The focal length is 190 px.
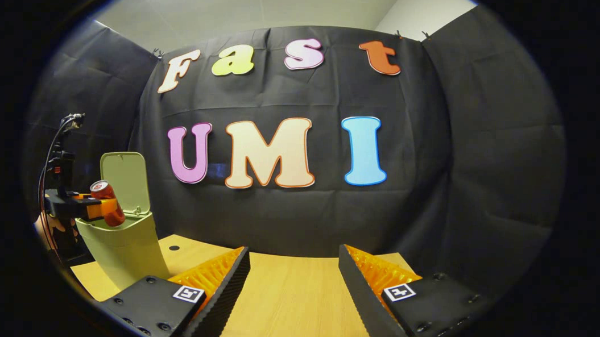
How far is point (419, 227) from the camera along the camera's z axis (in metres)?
0.663

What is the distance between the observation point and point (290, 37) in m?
0.739

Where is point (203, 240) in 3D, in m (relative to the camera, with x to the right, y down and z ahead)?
(-0.471, 0.401, 0.737)

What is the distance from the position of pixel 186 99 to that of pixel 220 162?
45.0 cm

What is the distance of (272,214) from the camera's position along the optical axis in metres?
0.712

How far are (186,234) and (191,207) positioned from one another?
185mm

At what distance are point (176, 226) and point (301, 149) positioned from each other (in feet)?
2.580

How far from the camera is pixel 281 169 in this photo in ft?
2.336

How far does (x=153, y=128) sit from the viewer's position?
29.77 inches

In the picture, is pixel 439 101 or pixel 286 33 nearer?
pixel 439 101

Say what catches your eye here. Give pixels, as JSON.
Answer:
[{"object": "can", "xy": [113, 215]}, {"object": "cable", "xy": [47, 155]}, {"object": "wooden tabletop", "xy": [284, 310]}]

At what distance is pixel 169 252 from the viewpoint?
55.7 cm

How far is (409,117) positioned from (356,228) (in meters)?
0.588

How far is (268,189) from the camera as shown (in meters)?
0.714

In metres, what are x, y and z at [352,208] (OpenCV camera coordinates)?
(0.209, 0.178, 0.682)

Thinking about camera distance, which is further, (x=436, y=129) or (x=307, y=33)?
(x=307, y=33)

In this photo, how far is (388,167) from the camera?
2.208 feet
